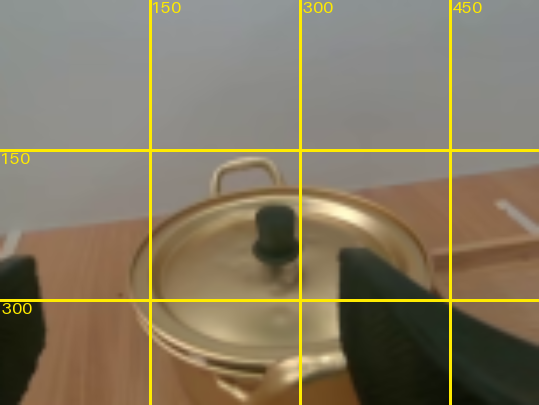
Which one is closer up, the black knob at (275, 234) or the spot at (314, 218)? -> the black knob at (275, 234)
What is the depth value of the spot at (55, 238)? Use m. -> 0.477 m
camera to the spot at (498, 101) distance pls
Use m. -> 0.513 m
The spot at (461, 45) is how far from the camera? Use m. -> 0.478 m
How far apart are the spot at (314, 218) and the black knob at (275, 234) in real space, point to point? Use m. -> 0.065 m
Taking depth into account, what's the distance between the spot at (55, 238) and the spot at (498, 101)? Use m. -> 0.442 m
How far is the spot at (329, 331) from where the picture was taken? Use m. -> 0.254 m
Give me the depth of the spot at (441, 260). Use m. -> 0.389 m
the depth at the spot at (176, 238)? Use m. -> 0.334 m
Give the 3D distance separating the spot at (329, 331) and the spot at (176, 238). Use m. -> 0.125 m
